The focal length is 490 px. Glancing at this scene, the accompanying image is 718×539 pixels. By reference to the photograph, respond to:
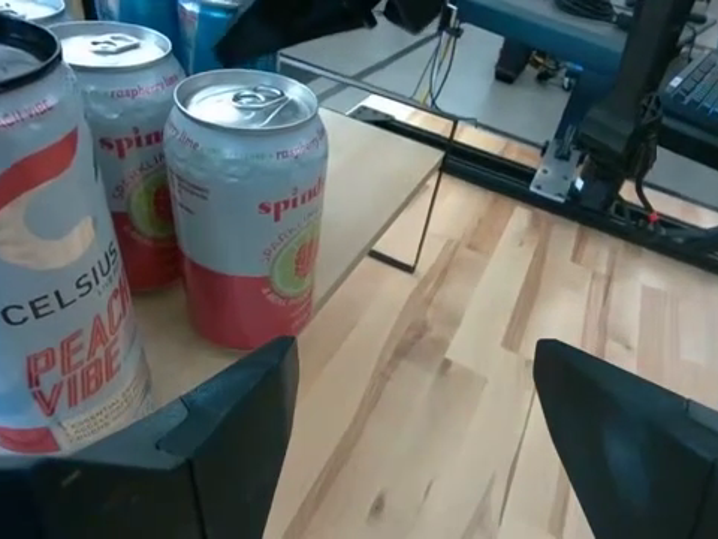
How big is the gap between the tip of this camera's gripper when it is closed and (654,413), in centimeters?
5.0

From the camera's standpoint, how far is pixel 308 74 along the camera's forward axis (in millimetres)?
3075

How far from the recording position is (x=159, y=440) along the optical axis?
0.204ft

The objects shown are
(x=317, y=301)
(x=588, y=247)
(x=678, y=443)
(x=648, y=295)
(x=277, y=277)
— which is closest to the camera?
(x=678, y=443)

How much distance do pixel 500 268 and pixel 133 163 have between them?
1.446 ft

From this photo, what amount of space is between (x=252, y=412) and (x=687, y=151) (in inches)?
38.94

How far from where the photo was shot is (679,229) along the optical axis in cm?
64.0

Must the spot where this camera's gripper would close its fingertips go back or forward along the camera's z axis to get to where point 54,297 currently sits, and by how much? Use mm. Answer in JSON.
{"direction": "forward", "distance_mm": 19}

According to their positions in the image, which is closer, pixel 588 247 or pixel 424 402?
pixel 424 402

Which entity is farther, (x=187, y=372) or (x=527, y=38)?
(x=527, y=38)

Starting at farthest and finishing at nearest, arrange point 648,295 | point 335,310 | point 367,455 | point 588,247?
point 588,247 > point 648,295 > point 335,310 > point 367,455

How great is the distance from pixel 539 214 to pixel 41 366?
631 millimetres

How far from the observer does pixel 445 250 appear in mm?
574

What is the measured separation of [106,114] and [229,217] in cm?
6.7

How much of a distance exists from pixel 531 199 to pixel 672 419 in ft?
2.130

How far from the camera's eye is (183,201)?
18.9 cm

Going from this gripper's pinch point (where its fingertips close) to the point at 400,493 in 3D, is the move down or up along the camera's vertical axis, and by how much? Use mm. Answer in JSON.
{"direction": "down", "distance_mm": 144}

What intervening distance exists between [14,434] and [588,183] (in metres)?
0.658

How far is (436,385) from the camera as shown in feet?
1.404

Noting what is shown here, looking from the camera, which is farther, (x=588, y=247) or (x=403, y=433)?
(x=588, y=247)

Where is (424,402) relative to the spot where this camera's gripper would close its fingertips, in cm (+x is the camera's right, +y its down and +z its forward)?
(4.3, 9.4, 30.5)

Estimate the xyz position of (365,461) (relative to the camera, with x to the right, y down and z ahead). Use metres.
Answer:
(0.005, 0.147, 0.367)

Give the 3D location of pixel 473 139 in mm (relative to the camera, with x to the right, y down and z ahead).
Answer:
(188, -212, 790)

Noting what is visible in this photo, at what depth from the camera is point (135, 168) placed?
21.4cm

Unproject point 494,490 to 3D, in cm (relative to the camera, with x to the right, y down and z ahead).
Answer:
(10.3, 16.8, 36.2)

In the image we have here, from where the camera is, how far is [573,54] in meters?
0.897

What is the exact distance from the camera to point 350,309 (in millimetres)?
485
